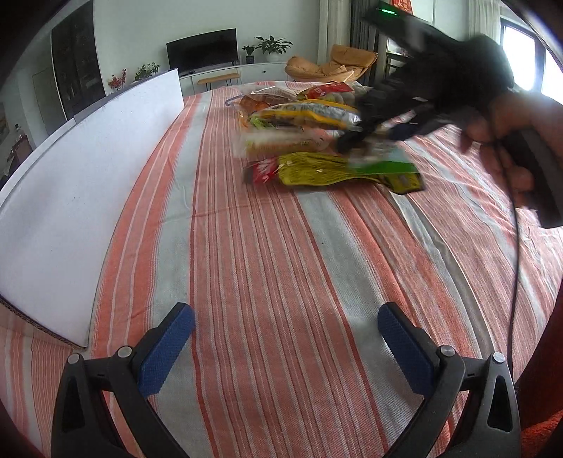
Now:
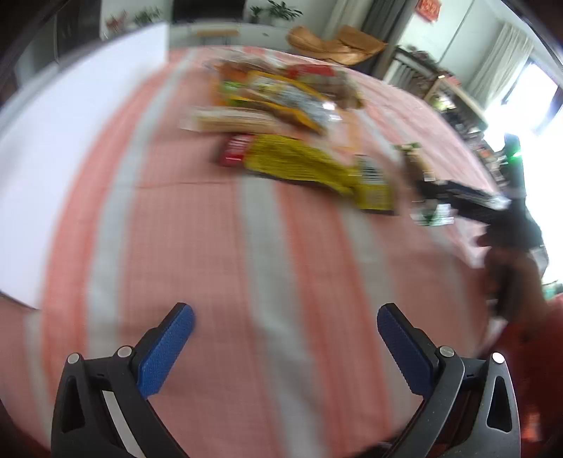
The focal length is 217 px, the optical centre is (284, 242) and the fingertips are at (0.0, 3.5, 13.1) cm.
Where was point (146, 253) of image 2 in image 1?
[209, 277]
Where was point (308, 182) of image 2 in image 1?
[344, 182]
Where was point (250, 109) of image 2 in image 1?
[280, 133]
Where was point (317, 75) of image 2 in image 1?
[336, 93]
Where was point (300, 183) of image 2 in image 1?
[337, 185]
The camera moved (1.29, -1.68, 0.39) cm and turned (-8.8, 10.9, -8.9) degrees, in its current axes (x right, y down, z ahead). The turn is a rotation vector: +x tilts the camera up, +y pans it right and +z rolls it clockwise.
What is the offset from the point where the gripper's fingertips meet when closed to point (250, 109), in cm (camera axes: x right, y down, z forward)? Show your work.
Same point in image 1: (280, 133)
Lens distortion: too large to triangulate
Depth by eye ≈ 18.8 cm
Right of the camera ≈ -3.4 cm
Down from the camera ≈ -13.3 cm
Offset = (right, down, depth) - fingertips = (-3.4, -13.3, 18.8) - (0.0, 3.5, 13.1) = (-3.4, -16.8, 5.7) cm
If I closed now, would that point be between the fingertips? no
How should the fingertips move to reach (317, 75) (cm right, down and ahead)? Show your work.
Same point in image 1: (336, 93)
Lens distortion: too large to triangulate
Depth by eye ≈ 21.8 cm
Right of the camera ≈ 4.3 cm
Down from the camera ≈ -21.5 cm
Offset = (right, down, depth) - fingertips = (4.3, -21.5, 21.8) - (0.0, 3.5, 13.1) = (4.3, -25.0, 8.7) cm
If I closed now, would that point be between the fingertips? no
